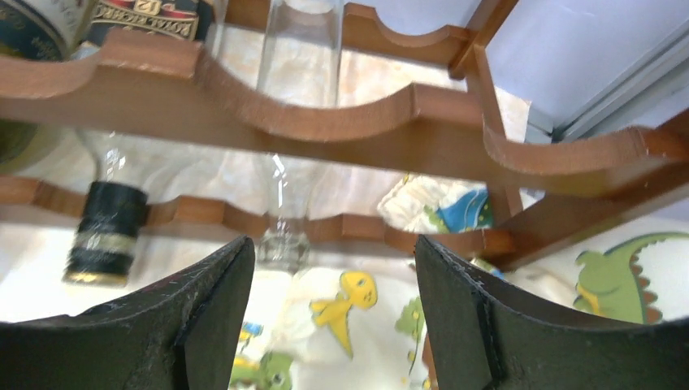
Q1. Do you think the dark-capped bottle at [106, 231] or point [569, 182] is closer to the camera?
A1. Looking at the dark-capped bottle at [106, 231] and point [569, 182], the camera sits closer to point [569, 182].

Q2. Do you think point [395, 361] or point [448, 211] is closer to the camera?
A2. Looking at point [395, 361] and point [448, 211], the camera sits closer to point [395, 361].

Q3. Do you think point [6, 265] or point [32, 108] is closer to the camera?
A3. Looking at point [6, 265] and point [32, 108], the camera sits closer to point [32, 108].

Q4. Do you think point [650, 20] or point [393, 212] is closer to the camera?
A4. Looking at point [650, 20] and point [393, 212], the camera sits closer to point [393, 212].

